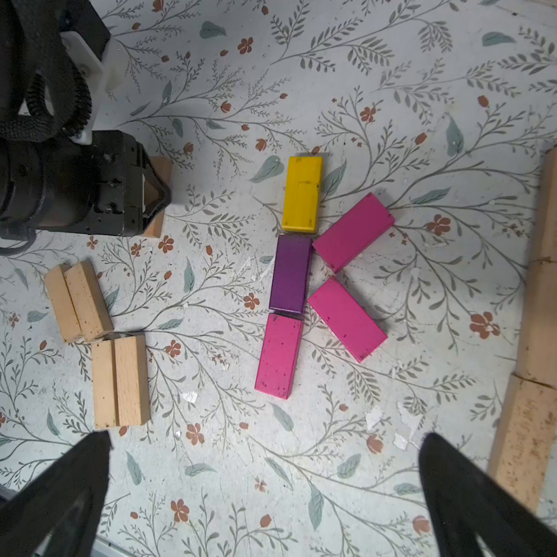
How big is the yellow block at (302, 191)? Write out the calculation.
Real size ≈ 6.2 cm
Edge pixels: (299, 232), (306, 156)
Size in pixels = √((306 − 299)² + (232 − 156)²) = 76 px
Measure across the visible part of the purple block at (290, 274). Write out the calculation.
Real size ≈ 2.9 cm
Edge pixels: (273, 273), (308, 277)
Size in pixels = √((308 − 273)² + (277 − 273)²) = 35 px
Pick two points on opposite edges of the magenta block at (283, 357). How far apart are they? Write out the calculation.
Real size ≈ 2.9 cm
Edge pixels: (261, 353), (296, 360)
Size in pixels = √((296 − 261)² + (360 − 353)²) = 36 px
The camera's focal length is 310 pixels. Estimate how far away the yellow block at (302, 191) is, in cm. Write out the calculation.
Depth = focal length × real size / size in pixels = 310 × 6.2 / 76 = 25.3 cm
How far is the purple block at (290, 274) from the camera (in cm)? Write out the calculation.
Depth = focal length × real size / size in pixels = 310 × 2.9 / 35 = 25.7 cm
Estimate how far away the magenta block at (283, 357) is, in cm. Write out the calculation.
Depth = focal length × real size / size in pixels = 310 × 2.9 / 36 = 25.0 cm
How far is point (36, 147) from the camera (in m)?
0.169
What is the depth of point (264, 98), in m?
0.302
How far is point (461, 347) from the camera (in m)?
0.232
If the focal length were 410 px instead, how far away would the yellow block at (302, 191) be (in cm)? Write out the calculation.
Depth = focal length × real size / size in pixels = 410 × 6.2 / 76 = 33.4 cm
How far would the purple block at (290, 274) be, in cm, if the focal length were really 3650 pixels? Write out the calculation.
Depth = focal length × real size / size in pixels = 3650 × 2.9 / 35 = 302.4 cm
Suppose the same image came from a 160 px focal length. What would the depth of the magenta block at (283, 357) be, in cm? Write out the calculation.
Depth = focal length × real size / size in pixels = 160 × 2.9 / 36 = 12.9 cm
